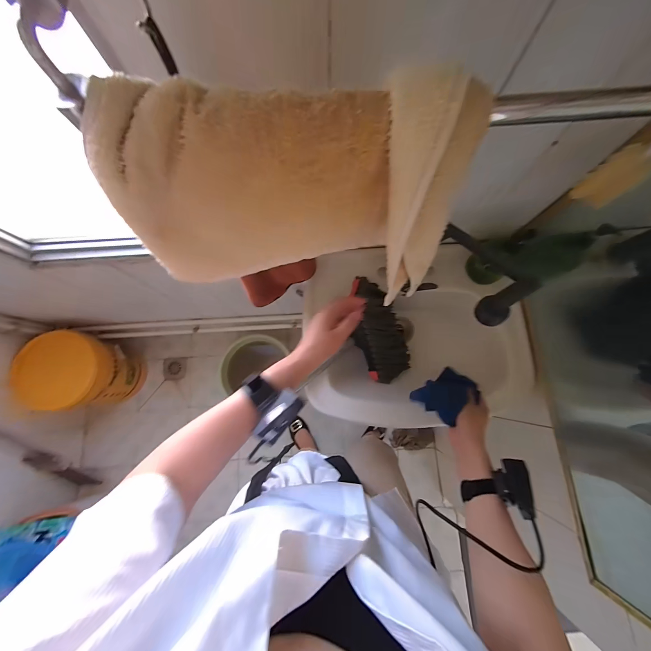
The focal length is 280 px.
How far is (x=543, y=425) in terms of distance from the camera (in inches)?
23.91

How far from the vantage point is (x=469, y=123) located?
167 mm

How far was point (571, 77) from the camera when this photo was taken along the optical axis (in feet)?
1.08

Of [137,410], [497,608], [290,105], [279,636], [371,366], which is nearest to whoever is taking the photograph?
[290,105]

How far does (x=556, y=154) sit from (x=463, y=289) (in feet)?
1.10

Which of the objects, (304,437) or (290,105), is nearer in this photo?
(290,105)

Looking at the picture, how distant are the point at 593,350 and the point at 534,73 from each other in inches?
31.14

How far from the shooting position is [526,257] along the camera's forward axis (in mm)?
559

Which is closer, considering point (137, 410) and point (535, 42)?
point (535, 42)

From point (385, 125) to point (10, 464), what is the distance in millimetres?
1554

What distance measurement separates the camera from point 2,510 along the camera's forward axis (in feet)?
3.14

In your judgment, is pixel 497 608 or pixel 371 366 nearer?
pixel 497 608

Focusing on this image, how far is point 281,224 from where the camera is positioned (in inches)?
9.70

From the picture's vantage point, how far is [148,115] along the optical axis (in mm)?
153

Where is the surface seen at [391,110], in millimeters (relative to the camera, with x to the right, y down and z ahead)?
(37, -121, 158)

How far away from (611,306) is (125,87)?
3.426 feet

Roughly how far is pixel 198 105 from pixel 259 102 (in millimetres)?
34

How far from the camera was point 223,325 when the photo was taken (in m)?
1.23

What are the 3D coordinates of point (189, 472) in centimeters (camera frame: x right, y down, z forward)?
(-15.0, 16.3, 31.0)

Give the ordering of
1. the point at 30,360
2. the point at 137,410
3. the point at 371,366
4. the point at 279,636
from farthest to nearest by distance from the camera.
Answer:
the point at 137,410 → the point at 30,360 → the point at 371,366 → the point at 279,636

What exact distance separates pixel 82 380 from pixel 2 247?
719mm

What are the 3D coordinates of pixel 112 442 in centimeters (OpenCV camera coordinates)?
(-95.5, 52.6, 125.6)

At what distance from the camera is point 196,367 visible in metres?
1.36
